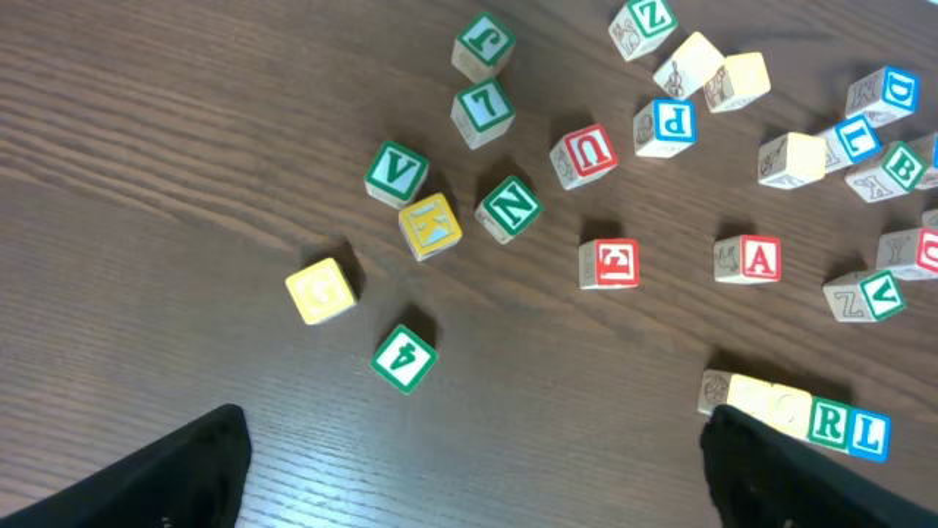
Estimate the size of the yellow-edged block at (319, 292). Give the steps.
Physical span ≈ 3.1 cm
Opposite edges: (296, 304), (344, 280)
Span in the image = √((344 - 296)² + (304 - 280)²) = 54 px
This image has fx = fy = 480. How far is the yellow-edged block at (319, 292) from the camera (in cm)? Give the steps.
Depth = focal length × physical span / span in the image = 480 × 3.1 / 54 = 27.6 cm
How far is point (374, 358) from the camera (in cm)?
27.7
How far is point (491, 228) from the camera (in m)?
0.313
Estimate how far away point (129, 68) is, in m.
0.304
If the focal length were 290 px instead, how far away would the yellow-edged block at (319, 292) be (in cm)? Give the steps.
Depth = focal length × physical span / span in the image = 290 × 3.1 / 54 = 16.6 cm
